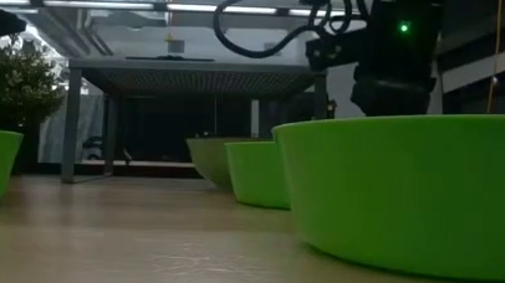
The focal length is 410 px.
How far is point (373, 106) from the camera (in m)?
0.31
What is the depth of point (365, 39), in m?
0.36
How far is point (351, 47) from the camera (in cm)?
36.8
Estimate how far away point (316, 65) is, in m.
0.39
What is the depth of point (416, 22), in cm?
34.4
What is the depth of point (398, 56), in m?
0.35
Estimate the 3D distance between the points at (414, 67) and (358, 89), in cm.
8.0
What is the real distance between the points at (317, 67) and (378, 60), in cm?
5.4
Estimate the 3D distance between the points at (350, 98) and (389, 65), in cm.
7.1
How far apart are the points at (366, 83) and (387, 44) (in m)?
0.07
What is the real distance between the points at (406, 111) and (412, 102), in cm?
0.8
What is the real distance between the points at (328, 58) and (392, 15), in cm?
6.3
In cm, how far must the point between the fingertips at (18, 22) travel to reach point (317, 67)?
30.1
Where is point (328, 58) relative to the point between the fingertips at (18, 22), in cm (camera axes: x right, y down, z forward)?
30.0, 4.2, -4.1
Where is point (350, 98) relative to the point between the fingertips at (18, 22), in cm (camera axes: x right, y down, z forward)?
30.2, 8.0, -8.9
